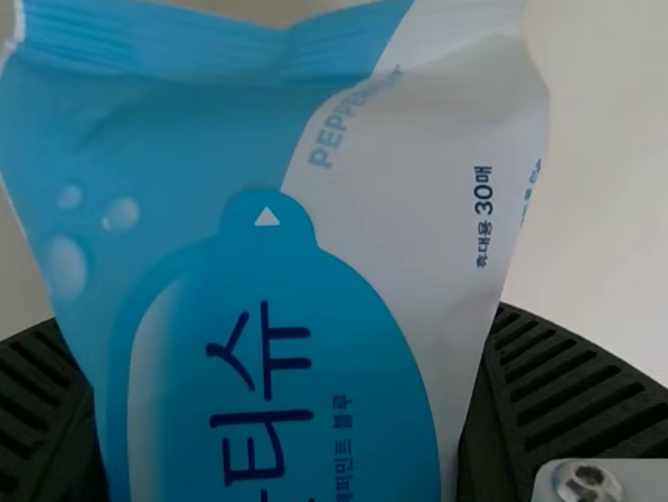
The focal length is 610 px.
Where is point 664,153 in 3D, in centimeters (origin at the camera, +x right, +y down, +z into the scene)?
(9.2, -2.7, 16.6)

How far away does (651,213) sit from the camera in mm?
168

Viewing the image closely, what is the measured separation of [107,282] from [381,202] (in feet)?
0.13

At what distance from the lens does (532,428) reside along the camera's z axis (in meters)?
0.08

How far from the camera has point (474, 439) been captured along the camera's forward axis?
8.5 cm

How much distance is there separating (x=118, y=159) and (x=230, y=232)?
0.02m

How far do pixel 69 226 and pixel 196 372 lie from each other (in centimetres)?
2.6

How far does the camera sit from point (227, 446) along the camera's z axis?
0.08m

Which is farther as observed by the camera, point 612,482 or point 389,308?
point 389,308

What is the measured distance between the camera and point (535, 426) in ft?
0.27

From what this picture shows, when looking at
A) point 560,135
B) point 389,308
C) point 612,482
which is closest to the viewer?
point 612,482

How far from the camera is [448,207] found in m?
0.09

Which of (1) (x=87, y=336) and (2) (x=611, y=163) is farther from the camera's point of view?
(2) (x=611, y=163)

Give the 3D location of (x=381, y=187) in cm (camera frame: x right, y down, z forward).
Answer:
(0.7, -0.9, 8.4)

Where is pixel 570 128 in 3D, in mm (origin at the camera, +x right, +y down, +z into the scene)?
(62, -32, 158)

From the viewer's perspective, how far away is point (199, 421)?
0.275ft

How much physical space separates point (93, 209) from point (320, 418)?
0.139 ft

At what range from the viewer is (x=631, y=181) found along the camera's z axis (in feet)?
0.54

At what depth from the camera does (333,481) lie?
0.283 feet

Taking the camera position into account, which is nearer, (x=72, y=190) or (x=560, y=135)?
(x=72, y=190)

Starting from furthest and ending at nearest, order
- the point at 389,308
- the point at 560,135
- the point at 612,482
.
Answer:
the point at 560,135
the point at 389,308
the point at 612,482

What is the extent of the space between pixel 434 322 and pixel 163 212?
4.1 cm
